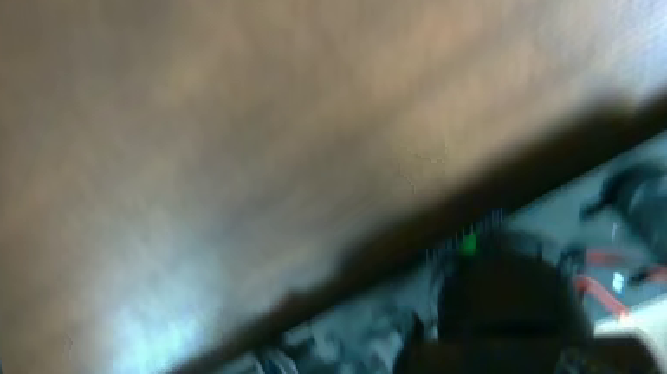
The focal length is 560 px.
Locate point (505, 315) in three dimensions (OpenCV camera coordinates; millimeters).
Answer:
(67, 51, 231)

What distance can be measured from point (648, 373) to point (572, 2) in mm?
158

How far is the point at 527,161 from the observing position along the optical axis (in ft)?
0.924

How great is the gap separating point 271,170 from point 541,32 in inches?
5.86

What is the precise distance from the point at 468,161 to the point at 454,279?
58 mm

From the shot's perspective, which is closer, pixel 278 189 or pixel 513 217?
pixel 513 217

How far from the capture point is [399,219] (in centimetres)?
30.6

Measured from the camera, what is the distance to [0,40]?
1.006ft

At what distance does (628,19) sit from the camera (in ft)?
0.822

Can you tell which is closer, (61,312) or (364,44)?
(364,44)

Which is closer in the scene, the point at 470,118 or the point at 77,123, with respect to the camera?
the point at 470,118

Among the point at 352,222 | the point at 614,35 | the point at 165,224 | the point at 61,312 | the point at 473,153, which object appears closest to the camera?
the point at 614,35

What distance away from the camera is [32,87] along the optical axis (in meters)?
0.316

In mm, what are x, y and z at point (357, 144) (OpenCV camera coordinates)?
(12, -22, 295)

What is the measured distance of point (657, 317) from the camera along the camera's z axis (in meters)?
0.284

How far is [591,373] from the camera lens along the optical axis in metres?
0.089

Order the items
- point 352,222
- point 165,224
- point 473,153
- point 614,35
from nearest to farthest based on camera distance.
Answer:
point 614,35
point 473,153
point 352,222
point 165,224

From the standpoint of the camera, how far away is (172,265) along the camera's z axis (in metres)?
0.349

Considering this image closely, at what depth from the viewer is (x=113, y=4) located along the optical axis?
0.286 meters

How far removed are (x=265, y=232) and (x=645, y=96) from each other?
0.653 feet

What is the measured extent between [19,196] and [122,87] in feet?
0.381

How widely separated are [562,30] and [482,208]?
92 millimetres

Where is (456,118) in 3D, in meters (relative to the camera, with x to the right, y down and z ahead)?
(0.059, -0.033, 0.280)
